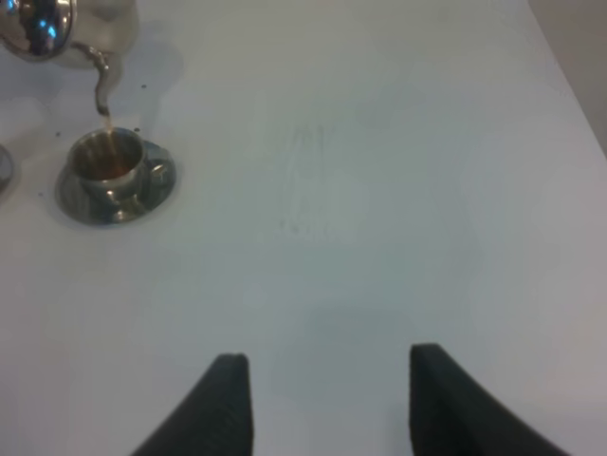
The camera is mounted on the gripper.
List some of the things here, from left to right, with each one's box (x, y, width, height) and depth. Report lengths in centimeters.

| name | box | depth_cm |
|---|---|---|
| metal saucer | [55, 142, 121, 84] | 47.1 |
| metal cup | [68, 128, 81, 79] | 46.3 |

